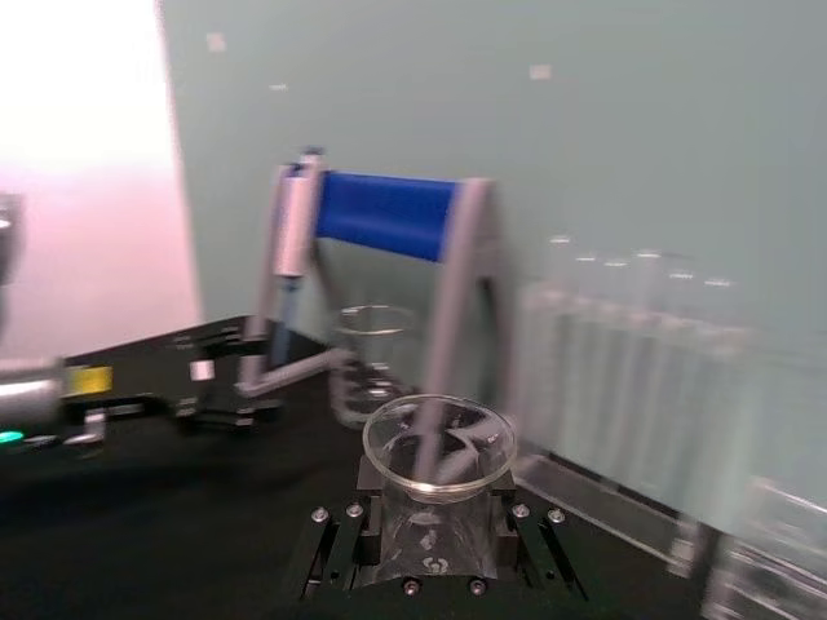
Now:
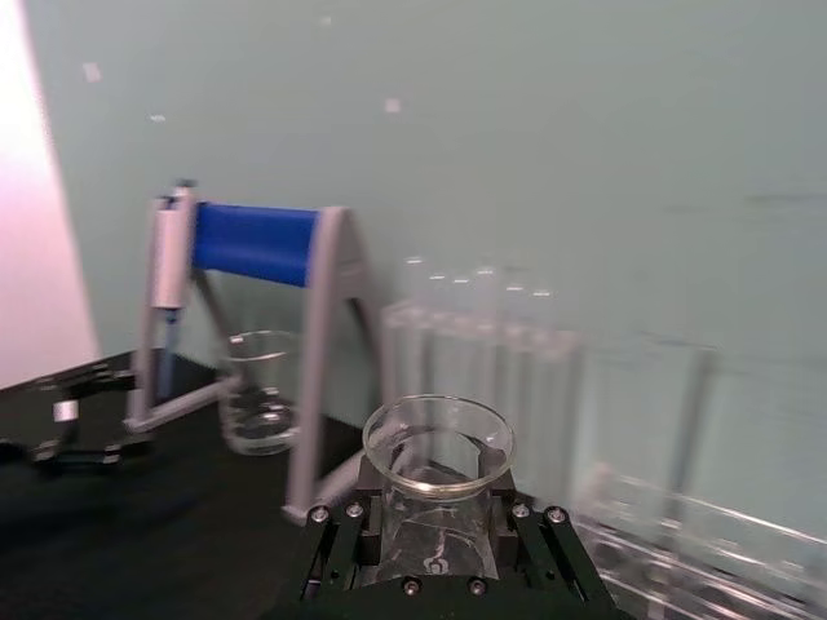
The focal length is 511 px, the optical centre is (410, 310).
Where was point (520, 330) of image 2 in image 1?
[678, 322]
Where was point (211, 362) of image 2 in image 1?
[317, 332]
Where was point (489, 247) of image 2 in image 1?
[641, 229]
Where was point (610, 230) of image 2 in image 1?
[804, 215]
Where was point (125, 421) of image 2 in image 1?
[237, 385]
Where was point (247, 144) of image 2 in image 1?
[371, 113]
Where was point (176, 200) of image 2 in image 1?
[303, 168]
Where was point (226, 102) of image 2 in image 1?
[353, 70]
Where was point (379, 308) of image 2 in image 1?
[515, 288]
